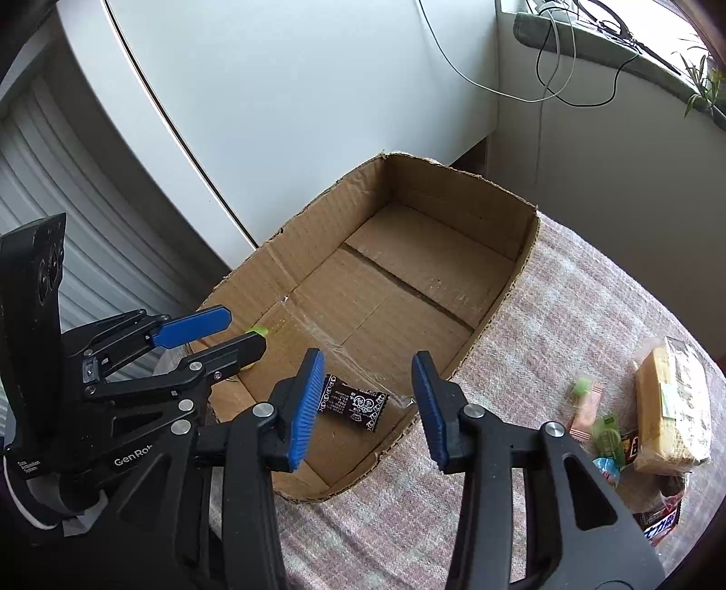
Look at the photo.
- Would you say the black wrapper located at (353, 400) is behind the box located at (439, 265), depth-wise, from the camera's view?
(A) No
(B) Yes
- (A) No
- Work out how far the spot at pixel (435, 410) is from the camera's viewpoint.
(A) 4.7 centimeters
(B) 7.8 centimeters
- (B) 7.8 centimeters
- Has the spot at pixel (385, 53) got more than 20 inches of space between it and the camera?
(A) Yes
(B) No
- (B) No
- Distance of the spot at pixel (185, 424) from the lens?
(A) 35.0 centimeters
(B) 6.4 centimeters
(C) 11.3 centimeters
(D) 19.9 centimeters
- (B) 6.4 centimeters
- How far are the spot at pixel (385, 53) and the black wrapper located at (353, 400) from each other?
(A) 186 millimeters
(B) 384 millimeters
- (B) 384 millimeters
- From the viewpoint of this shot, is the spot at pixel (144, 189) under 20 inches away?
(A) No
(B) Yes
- (B) Yes
